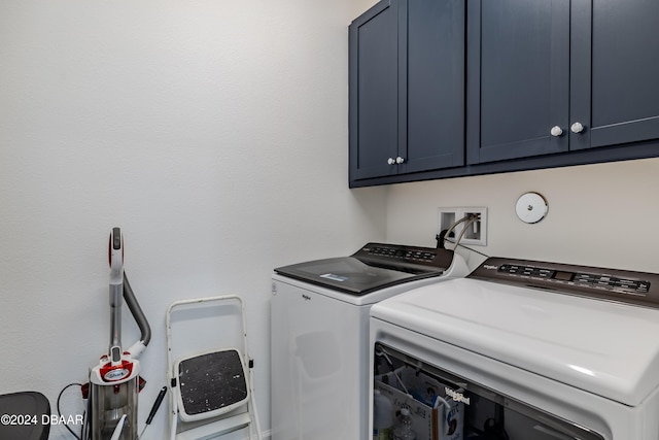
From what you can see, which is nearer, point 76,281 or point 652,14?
point 652,14

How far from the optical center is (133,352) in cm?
131

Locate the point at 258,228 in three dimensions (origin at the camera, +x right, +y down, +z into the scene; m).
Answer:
(-0.35, 0.04, 1.67)

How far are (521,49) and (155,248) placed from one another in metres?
1.57

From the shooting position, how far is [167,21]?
1.44 metres

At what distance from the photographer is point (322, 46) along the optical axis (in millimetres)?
1834

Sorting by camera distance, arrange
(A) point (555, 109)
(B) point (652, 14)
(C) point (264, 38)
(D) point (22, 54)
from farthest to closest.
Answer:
(C) point (264, 38)
(D) point (22, 54)
(A) point (555, 109)
(B) point (652, 14)

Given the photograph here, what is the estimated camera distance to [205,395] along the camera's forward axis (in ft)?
4.73

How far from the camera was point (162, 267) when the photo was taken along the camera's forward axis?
1.45m

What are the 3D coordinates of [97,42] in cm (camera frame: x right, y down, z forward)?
(-91, -69, 131)

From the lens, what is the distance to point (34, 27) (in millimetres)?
1220

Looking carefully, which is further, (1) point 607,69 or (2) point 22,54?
(2) point 22,54

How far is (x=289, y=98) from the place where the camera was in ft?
5.74

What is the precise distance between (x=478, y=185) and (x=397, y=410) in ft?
3.43

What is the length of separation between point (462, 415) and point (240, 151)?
1367 millimetres

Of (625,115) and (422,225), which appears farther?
(422,225)

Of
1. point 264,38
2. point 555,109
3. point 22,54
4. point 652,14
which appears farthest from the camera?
point 264,38

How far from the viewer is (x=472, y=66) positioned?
1.25m

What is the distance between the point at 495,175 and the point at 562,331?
0.88 meters

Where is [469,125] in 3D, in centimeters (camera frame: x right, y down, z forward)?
(53, -36, 128)

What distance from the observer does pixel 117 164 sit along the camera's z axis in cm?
136

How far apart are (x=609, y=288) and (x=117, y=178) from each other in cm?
179

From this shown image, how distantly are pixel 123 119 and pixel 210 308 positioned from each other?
900 mm
